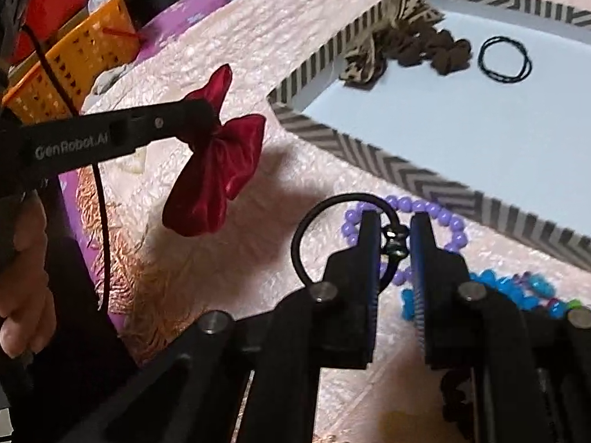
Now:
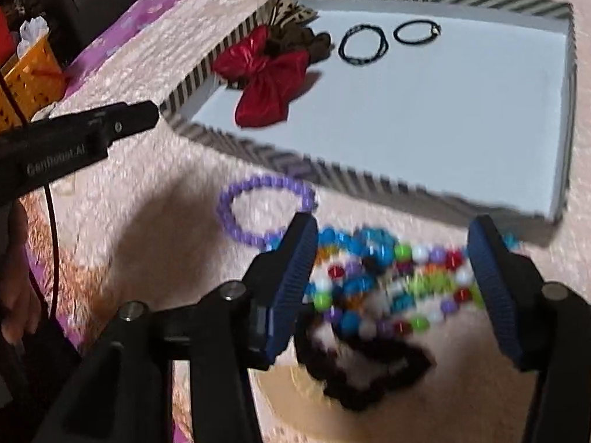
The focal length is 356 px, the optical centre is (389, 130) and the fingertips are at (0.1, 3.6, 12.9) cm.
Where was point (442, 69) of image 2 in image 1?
[581, 100]
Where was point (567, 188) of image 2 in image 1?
out of view
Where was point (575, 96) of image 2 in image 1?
out of view
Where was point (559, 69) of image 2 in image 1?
out of view
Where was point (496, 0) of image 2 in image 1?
out of view
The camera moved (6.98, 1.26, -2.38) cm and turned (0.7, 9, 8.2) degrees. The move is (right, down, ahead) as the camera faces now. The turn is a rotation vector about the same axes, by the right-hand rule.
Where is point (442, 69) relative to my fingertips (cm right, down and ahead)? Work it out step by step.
Same point in image 1: (581, 100)
Lens distortion: too large to triangulate
Depth by eye ≈ 29.8 cm
Right of the camera ≈ 4.6 cm
Down from the camera ≈ -5.2 cm
Offset = (right, down, depth) − fingertips = (4.6, -5.2, 29.8) − (0.1, 3.6, 12.9) = (4.5, -8.8, 16.9) cm
Between the fingers? no
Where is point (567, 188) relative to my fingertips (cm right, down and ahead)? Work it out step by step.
Same point in image 1: out of view, so can't triangulate
Depth by eye ≈ 16.4 cm
Right of the camera ≈ 9.1 cm
Down from the camera ≈ 3.0 cm
Offset = (right, down, depth) − fingertips = (9.1, 3.0, 16.4) − (0.1, 3.6, 12.9) = (9.0, -0.6, 3.5) cm
Between the fingers? no
